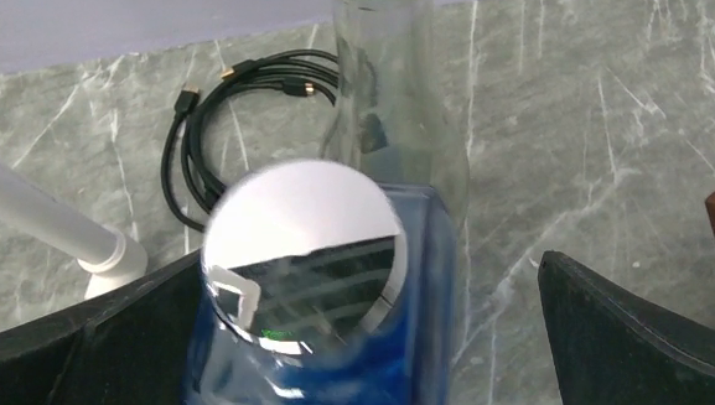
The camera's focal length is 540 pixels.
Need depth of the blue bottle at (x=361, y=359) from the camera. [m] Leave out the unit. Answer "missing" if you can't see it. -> 0.107
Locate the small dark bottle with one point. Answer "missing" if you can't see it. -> missing
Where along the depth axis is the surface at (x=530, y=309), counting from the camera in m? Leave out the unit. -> 0.383
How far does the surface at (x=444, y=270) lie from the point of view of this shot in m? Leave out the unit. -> 0.132
